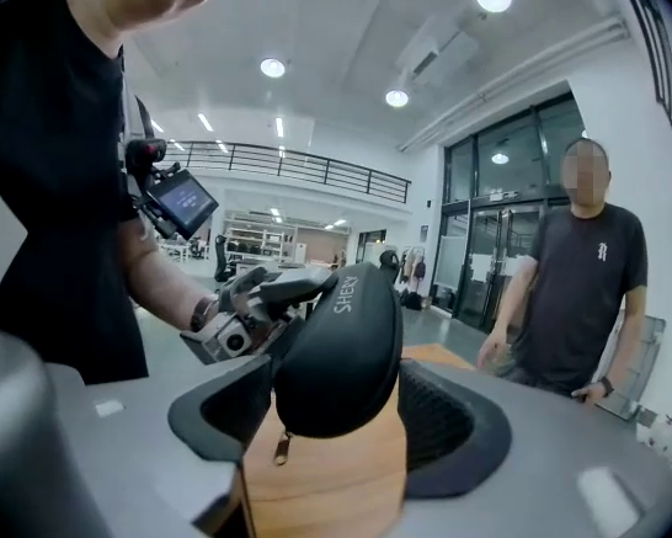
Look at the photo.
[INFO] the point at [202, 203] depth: 265 millimeters
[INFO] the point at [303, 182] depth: 3874 millimeters
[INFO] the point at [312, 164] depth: 3927 millimeters
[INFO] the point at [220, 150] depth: 3442 millimeters
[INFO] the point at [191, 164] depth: 3302 millimeters
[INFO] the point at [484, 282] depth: 2816 millimeters
